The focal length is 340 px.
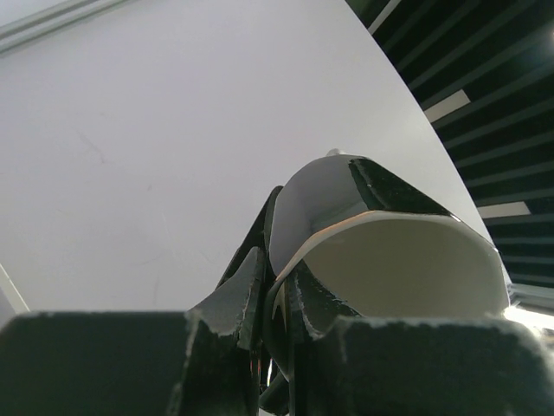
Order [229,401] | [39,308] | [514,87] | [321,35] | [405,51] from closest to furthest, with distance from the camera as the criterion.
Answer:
[229,401] → [39,308] → [321,35] → [514,87] → [405,51]

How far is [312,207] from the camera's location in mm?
122

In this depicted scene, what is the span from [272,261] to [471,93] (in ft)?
6.305

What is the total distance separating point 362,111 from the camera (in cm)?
74.2

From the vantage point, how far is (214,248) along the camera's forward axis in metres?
0.661

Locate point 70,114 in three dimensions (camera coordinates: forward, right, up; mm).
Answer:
(637, -392, 183)

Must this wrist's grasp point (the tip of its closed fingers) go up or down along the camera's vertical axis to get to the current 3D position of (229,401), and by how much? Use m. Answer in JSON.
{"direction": "down", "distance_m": 0.019}

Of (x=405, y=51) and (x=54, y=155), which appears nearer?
(x=54, y=155)

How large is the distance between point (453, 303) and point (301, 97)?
2.124 feet

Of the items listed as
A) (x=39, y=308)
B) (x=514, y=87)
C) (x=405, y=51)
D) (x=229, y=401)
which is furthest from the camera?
(x=405, y=51)

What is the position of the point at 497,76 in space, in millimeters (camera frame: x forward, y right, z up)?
(1509, 989, 606)

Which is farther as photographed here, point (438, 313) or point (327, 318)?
point (438, 313)

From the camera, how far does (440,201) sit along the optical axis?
76.0 centimetres

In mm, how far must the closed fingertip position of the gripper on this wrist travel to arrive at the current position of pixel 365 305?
52

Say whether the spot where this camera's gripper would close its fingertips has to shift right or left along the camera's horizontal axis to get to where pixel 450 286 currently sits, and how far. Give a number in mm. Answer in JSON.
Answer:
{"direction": "right", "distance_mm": 70}

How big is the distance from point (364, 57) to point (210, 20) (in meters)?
0.345

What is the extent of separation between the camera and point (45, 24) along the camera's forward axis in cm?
62.6

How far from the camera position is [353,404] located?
0.036m

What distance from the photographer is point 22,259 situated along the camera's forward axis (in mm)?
596

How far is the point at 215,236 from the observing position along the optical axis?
2.179 ft

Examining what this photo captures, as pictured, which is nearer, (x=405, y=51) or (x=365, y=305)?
(x=365, y=305)

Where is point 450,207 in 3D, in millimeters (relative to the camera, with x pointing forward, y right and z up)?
(766, 393, 9)

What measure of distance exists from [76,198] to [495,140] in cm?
187.0

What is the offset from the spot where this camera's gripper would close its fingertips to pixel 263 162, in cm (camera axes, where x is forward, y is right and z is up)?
(54.4, -2.8, 11.8)

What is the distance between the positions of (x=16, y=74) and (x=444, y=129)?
6.409ft

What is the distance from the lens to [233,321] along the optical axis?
69 millimetres

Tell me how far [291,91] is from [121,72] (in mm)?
342
